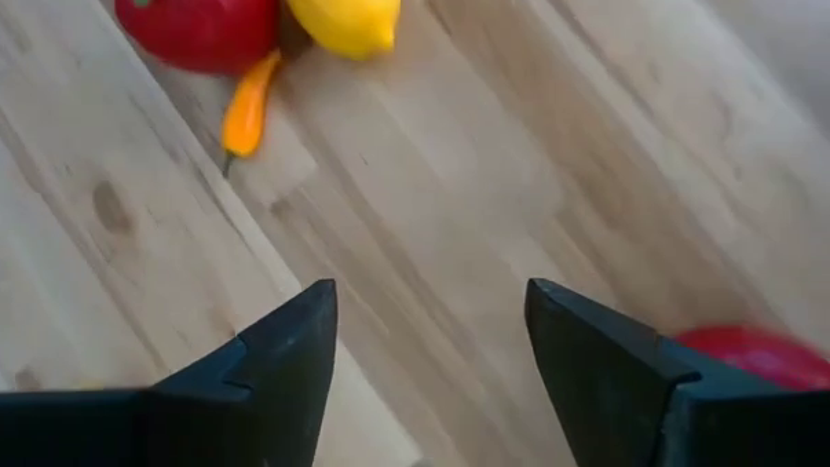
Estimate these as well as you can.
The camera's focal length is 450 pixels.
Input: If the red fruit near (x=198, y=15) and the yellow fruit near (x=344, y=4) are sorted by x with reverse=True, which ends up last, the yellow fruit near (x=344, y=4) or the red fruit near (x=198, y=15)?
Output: the red fruit
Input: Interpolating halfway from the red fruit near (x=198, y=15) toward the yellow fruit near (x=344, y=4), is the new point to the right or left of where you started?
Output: right
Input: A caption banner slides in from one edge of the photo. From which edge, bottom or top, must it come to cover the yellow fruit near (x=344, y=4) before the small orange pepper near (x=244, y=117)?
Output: top
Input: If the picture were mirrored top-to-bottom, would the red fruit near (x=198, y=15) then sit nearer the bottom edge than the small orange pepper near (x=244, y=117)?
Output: yes
